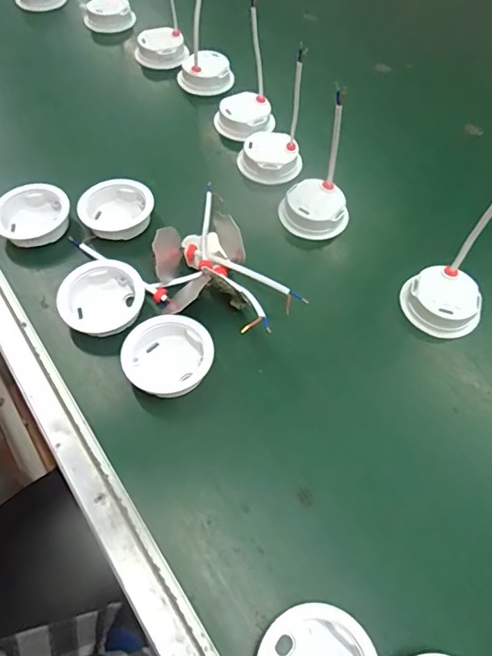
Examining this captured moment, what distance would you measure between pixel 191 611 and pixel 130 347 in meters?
0.200

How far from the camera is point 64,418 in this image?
38.5 centimetres

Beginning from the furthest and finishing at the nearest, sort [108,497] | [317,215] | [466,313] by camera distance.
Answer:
[317,215]
[466,313]
[108,497]

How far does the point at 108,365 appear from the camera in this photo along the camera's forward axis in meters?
0.420

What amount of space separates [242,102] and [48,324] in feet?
1.148

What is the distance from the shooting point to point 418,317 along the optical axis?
44.6 cm

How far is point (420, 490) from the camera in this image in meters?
0.397

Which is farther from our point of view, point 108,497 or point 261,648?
point 108,497

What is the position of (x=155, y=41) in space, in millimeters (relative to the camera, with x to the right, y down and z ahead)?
(-123, -387, 664)

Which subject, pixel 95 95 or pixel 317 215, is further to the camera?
pixel 95 95

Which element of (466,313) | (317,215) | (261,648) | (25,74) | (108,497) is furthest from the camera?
(25,74)

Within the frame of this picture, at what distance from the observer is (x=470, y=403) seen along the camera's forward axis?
412 mm

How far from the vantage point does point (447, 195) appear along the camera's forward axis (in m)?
0.661

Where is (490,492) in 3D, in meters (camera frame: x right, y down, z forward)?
(0.190, 0.128, 0.381)

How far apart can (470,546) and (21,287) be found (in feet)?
1.446

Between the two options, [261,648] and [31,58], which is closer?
[261,648]

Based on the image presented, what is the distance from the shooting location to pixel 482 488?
384 mm

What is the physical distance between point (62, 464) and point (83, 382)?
73 millimetres

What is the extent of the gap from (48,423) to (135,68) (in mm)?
510

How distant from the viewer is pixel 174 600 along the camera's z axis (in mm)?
323

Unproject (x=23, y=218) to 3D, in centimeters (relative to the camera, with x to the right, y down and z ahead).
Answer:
(-22.8, -11.2, 50.2)

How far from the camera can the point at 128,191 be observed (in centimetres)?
51.4

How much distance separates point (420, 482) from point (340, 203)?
0.908ft
